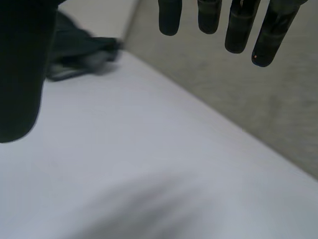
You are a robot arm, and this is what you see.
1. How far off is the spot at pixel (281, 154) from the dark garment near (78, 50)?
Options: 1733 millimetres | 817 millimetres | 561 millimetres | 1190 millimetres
561 millimetres
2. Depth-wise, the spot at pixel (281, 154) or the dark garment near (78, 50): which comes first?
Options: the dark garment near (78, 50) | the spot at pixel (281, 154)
the dark garment near (78, 50)
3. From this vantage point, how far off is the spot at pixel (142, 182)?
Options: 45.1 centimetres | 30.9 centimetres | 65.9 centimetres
30.9 centimetres
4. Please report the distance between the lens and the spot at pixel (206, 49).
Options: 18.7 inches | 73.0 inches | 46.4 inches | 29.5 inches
29.5 inches
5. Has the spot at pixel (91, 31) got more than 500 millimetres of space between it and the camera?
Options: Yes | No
Yes
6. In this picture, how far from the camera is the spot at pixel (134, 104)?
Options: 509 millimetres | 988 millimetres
509 millimetres
